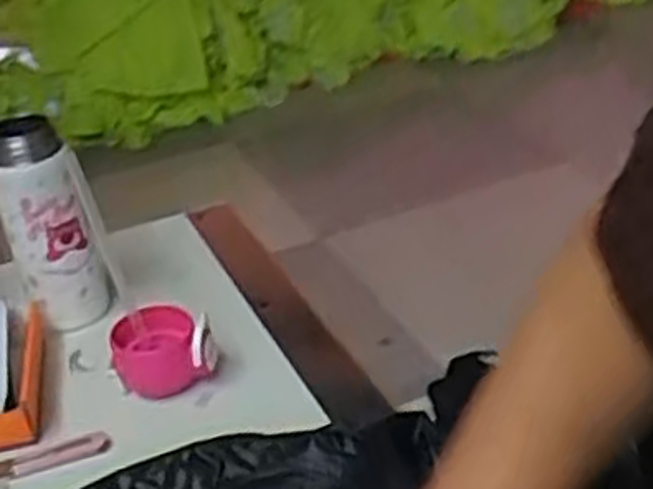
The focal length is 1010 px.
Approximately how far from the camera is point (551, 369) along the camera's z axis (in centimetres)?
43.8

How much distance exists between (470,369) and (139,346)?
0.817 meters

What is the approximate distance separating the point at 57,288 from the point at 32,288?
2.1 cm

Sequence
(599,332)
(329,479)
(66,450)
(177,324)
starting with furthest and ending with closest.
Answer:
1. (177,324)
2. (66,450)
3. (329,479)
4. (599,332)

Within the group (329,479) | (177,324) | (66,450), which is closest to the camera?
(329,479)

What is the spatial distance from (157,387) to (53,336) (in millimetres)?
149

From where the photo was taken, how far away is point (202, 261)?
101.0 centimetres

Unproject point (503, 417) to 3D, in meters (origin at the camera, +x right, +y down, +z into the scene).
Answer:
(0.077, 0.076, 0.440)

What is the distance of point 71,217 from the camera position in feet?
2.893

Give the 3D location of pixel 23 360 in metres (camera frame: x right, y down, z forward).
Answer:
(-0.267, 0.103, 0.892)

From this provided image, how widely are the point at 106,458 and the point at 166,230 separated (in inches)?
12.36

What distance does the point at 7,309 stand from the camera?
84.8 cm

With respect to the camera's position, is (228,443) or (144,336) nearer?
(228,443)

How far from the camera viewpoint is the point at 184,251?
100.0cm

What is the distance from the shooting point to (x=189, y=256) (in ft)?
3.286

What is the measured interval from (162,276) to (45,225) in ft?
0.559

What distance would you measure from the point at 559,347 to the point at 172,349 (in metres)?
0.419

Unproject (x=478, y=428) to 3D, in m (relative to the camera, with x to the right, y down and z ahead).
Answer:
(0.068, 0.082, 0.449)

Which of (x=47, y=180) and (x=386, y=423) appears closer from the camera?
(x=386, y=423)

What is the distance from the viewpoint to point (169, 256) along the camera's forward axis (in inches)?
39.33

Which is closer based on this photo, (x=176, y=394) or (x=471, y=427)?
(x=471, y=427)

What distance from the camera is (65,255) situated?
87.5cm

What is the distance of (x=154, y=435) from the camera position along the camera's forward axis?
0.764m
